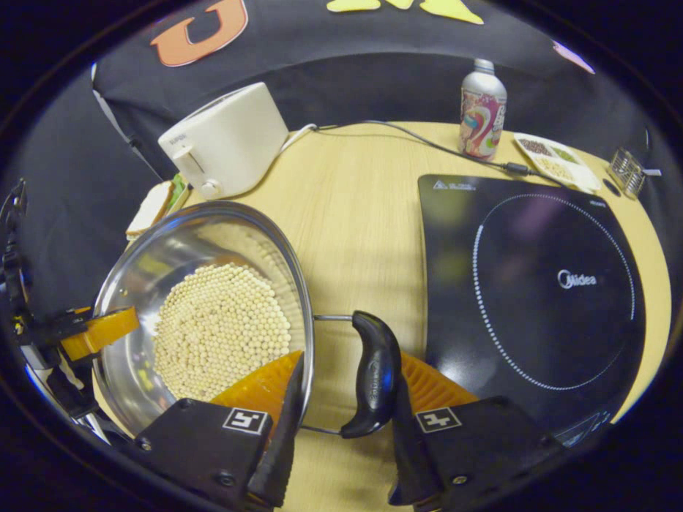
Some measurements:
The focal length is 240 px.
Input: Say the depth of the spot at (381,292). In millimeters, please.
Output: 210 millimeters
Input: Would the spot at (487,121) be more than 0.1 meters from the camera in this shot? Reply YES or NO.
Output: YES
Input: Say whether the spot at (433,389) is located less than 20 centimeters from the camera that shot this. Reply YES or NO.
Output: YES
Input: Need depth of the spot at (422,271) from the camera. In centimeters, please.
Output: 21.2 centimeters
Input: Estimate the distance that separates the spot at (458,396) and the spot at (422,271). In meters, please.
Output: 0.148 meters
